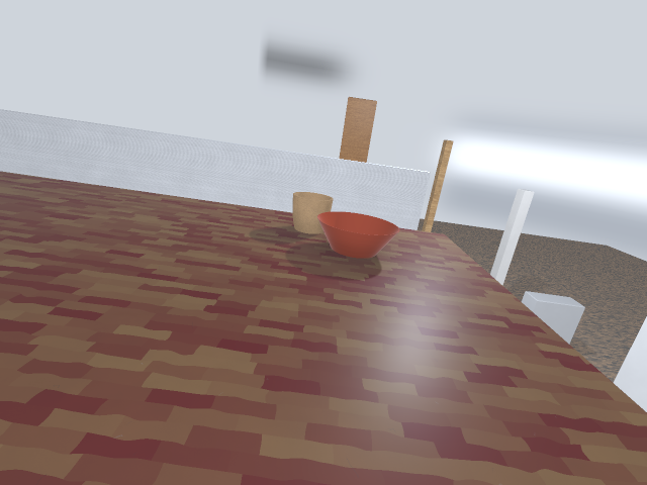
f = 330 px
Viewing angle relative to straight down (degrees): 72°
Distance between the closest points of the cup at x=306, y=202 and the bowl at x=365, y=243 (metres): 0.015 m
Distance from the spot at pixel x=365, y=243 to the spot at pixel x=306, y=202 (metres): 0.169 m
